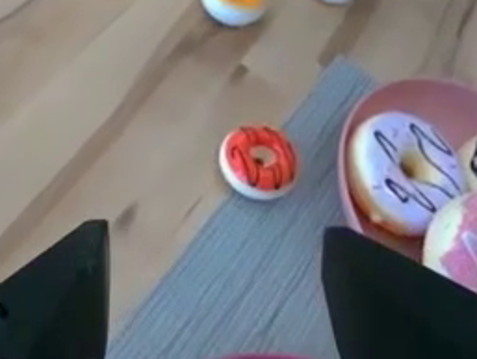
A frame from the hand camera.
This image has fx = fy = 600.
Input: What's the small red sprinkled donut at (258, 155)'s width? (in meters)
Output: Just about 0.057 m.
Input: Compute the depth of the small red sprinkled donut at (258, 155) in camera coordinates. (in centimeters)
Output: It's about 42.3 cm away.
